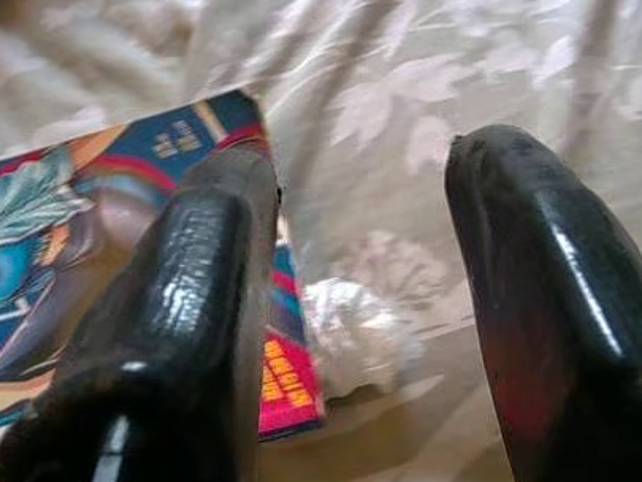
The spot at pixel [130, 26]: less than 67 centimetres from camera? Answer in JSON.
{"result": true}
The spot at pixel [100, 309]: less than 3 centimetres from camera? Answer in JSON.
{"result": false}
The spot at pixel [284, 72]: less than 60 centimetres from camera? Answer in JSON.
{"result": true}
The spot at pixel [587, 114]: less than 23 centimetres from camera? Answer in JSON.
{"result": false}
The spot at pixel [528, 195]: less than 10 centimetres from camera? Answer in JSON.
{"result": true}
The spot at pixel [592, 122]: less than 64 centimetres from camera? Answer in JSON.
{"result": true}
